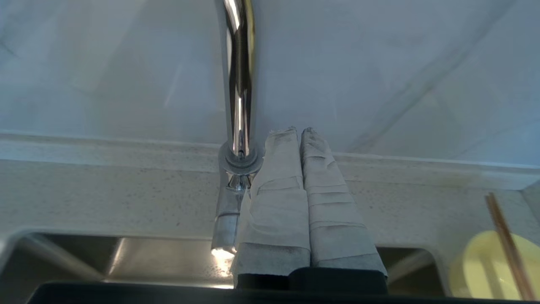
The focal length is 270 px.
pixel [473, 103] distance from viewpoint ... 12.1 in
estimated depth of pixel [173, 143] ... 13.9 in
foreground pick, pixel [375, 190] vs pixel [155, 76] ... Pixel [155, 76]
